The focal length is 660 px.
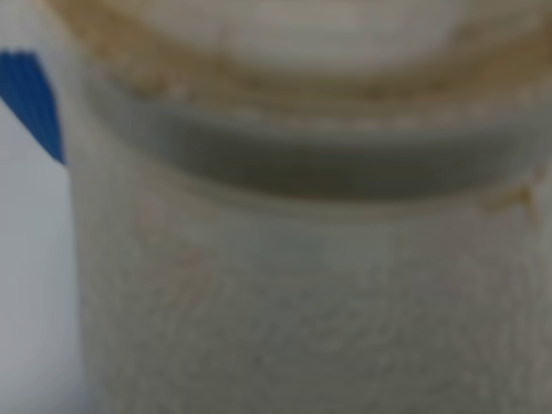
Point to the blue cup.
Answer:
[11,88]

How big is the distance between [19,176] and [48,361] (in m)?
0.063

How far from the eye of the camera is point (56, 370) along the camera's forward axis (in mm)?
162

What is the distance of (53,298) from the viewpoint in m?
0.175

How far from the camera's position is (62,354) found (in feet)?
0.540

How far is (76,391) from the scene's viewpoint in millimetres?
159

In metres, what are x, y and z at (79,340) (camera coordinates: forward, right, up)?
(0.167, -0.048, -0.033)

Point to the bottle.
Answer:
(337,264)

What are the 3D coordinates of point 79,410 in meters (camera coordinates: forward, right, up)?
(0.156, -0.045, -0.047)

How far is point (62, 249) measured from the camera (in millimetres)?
184

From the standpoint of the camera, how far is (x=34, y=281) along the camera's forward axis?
178mm

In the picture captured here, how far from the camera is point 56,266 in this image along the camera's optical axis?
7.13 inches

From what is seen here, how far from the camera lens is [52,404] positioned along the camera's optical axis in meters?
0.157
